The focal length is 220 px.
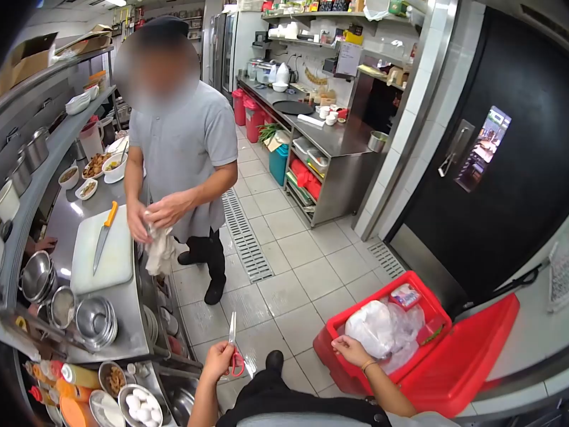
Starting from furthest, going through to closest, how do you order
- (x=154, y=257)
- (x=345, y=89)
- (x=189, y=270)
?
(x=345, y=89) > (x=189, y=270) > (x=154, y=257)

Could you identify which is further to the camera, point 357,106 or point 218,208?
point 357,106

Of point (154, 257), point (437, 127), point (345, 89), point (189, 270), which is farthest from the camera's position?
point (345, 89)

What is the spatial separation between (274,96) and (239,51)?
1.160 m

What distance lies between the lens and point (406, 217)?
1633 mm

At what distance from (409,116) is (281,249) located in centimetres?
137.6

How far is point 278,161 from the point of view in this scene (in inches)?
82.77

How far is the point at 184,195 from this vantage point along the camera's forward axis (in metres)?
0.535

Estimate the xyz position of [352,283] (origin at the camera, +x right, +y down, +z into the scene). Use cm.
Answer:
(51.9, 54.7, 158.7)

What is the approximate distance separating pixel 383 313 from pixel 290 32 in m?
2.810

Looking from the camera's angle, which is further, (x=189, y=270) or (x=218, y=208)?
(x=189, y=270)

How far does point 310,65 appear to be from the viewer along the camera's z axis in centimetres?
207.8

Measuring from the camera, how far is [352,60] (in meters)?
1.456

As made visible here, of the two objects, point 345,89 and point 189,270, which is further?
point 345,89

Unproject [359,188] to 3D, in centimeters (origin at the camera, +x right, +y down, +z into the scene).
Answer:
(65.3, -21.7, 183.5)

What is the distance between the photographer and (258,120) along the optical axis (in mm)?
2560

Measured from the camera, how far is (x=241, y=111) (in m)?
2.938

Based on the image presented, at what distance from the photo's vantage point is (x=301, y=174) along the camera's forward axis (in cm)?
172.8

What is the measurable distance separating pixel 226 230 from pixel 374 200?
1.261m

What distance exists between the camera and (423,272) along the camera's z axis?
5.340ft

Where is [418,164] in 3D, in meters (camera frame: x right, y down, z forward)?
(0.919, -0.346, 1.277)

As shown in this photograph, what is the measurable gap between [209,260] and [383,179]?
1.298 m

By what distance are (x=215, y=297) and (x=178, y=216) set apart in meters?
1.024
